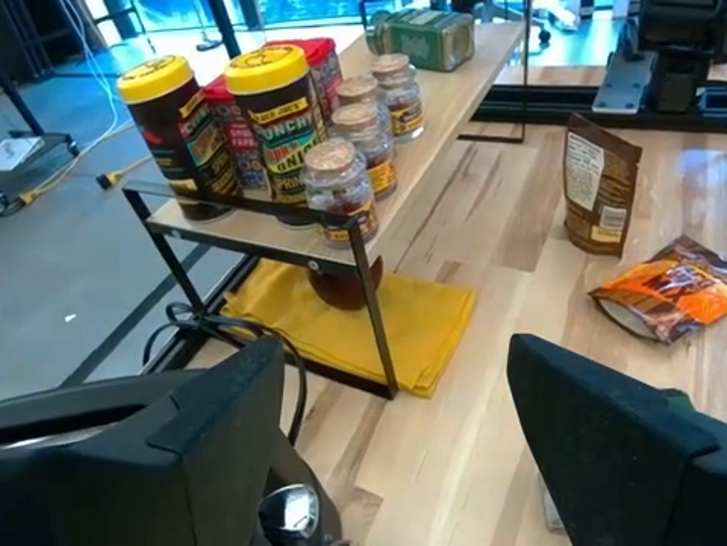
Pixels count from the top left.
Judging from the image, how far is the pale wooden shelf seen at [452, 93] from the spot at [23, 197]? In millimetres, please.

~2797mm

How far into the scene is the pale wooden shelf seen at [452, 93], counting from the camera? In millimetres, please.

~446mm

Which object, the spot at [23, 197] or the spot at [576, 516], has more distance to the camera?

the spot at [23, 197]

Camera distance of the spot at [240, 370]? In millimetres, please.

~84mm

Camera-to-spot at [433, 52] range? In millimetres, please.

~473mm

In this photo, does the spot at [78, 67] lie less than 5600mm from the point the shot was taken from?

yep

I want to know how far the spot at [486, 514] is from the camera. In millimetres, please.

~324mm

